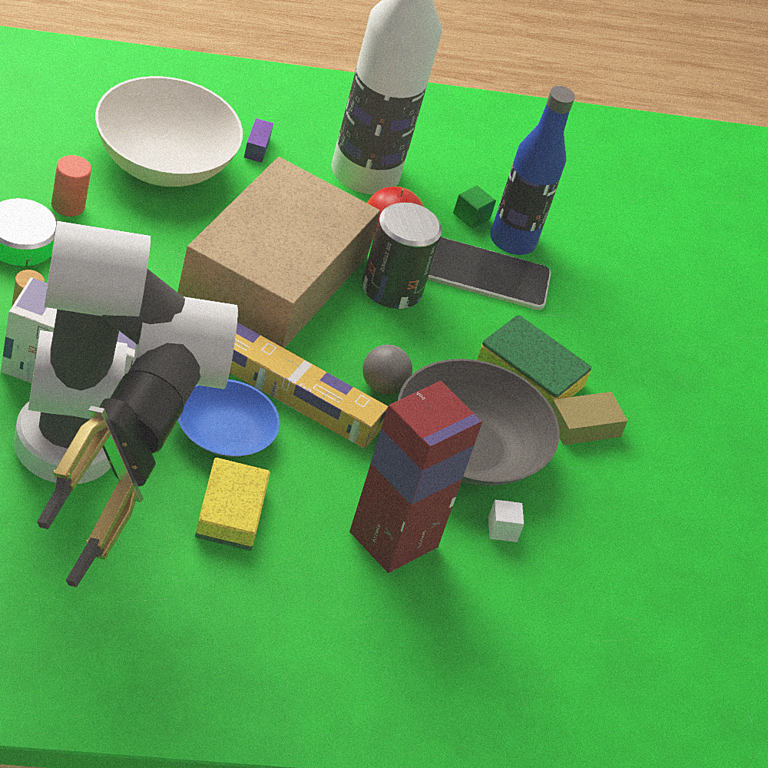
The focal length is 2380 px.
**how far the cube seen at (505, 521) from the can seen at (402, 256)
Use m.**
0.36

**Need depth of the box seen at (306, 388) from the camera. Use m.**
2.63

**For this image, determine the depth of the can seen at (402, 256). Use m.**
2.74

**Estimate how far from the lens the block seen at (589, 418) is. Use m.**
2.71

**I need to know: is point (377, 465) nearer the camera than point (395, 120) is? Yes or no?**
Yes.

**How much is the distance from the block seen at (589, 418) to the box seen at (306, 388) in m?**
0.33

